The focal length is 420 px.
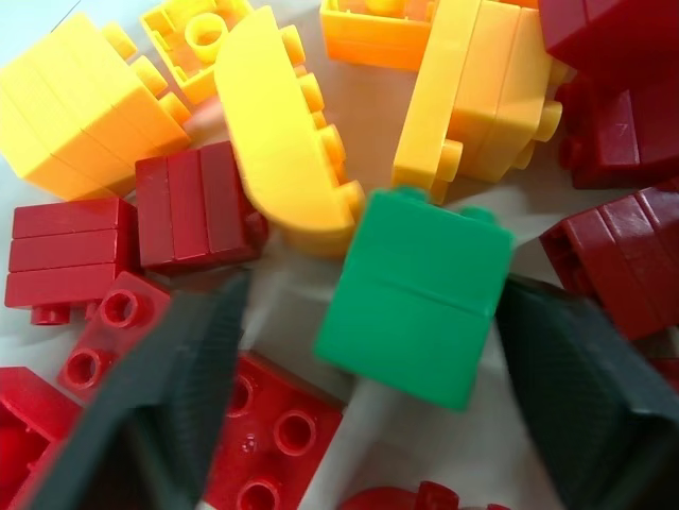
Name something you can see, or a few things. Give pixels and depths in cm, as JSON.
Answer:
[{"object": "green block", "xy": [416, 293], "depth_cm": 8.5}]

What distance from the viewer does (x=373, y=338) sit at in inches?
3.31

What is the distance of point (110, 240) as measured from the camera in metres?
0.109

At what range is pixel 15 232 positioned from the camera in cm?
11.4

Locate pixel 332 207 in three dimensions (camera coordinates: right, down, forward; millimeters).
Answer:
(-2, -11, 95)

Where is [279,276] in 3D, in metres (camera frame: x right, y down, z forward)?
(-0.017, 0.006, 0.117)

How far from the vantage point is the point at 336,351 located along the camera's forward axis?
0.276 ft

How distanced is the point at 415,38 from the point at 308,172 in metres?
0.048

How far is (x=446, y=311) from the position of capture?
0.274ft

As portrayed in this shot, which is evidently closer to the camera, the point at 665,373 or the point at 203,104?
the point at 665,373

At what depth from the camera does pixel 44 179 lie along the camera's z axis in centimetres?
10.6

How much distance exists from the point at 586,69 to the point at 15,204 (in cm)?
16.7

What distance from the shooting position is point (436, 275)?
85mm

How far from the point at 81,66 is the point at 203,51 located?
3.2cm

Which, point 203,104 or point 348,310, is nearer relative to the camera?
point 348,310

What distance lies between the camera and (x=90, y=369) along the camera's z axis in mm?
103

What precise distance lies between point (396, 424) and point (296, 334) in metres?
0.034
